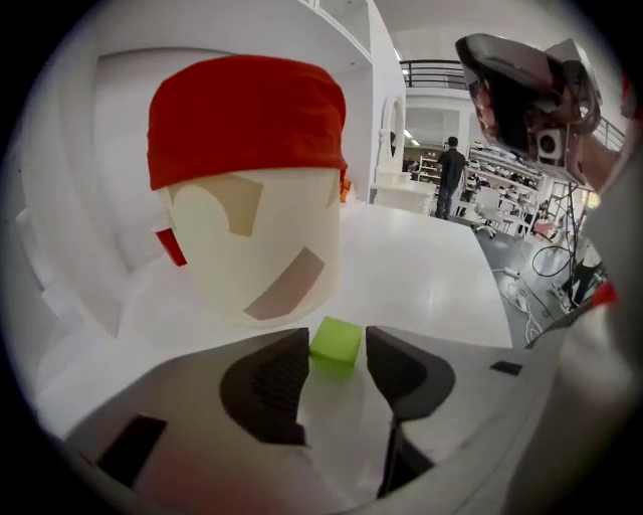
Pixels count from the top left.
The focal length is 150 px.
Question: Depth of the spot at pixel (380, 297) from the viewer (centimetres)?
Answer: approx. 16.1 centimeters

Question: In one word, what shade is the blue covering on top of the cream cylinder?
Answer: Red

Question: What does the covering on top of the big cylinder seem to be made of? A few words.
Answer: Fabric, perhaps felt

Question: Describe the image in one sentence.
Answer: A gripper with black fingers is at a small green block on a white surface, with a large cream cylinder topped in red behind it and a person standing in the background.

